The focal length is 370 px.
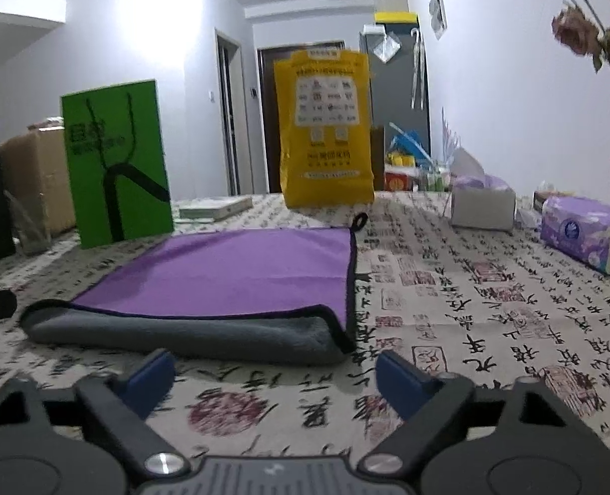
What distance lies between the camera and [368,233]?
0.53 m

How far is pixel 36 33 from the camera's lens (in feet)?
8.68

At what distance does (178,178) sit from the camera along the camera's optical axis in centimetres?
304.1

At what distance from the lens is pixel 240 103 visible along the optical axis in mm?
4249

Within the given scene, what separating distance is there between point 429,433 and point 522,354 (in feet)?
0.69

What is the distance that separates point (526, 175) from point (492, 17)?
0.69 meters

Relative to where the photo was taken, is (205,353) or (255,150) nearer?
(205,353)

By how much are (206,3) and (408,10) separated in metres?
2.07

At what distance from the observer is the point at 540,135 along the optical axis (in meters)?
0.99

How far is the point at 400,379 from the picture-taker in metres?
0.11

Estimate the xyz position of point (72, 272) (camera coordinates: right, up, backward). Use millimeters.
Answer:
(-323, -31, -445)

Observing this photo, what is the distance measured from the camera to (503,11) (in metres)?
1.05

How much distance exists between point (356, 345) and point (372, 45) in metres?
3.33

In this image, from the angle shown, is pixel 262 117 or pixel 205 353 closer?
pixel 205 353

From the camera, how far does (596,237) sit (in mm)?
339

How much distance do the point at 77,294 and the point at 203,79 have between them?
332.1 centimetres

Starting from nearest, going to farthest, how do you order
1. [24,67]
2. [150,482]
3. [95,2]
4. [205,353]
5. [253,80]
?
[150,482] → [205,353] → [95,2] → [24,67] → [253,80]

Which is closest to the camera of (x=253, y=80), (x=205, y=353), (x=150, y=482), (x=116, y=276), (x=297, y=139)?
(x=150, y=482)

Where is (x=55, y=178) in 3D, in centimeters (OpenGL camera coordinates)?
(-51.0, 15.0, -63.5)

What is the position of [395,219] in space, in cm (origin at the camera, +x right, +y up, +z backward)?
(15.0, 4.6, -60.1)

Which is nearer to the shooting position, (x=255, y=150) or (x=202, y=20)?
(x=202, y=20)

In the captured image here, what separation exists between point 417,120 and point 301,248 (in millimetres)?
2984

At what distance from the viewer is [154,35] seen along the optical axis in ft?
8.81
